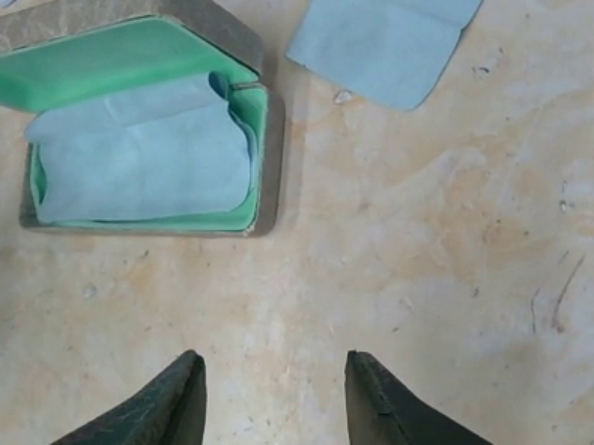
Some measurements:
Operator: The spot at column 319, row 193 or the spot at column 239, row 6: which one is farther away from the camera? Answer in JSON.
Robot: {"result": "spot at column 239, row 6"}
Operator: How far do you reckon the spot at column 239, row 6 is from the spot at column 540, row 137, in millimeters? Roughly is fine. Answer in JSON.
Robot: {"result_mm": 159}
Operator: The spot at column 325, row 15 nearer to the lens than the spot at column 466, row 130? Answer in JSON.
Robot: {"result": false}
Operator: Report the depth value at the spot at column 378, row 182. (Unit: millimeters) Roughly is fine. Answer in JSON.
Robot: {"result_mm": 243}
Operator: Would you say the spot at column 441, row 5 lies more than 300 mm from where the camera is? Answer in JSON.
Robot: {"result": false}
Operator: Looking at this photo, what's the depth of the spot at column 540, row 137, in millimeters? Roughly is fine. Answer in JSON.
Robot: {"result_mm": 214}
